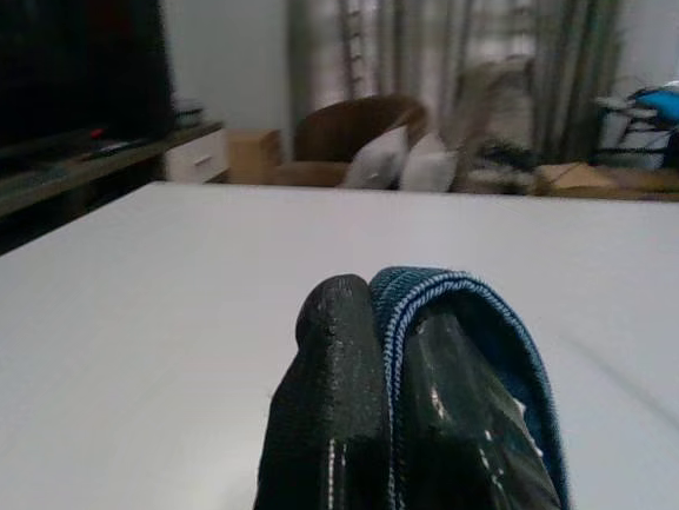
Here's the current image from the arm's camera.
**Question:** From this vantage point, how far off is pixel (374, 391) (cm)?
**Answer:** 6.1 cm

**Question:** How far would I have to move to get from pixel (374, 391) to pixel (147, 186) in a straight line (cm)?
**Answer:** 91.6 cm

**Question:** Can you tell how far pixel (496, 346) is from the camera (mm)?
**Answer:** 92 mm

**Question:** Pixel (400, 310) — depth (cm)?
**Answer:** 7.6 cm

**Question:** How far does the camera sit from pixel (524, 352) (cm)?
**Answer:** 9.2 cm

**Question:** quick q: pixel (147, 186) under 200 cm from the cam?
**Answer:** yes

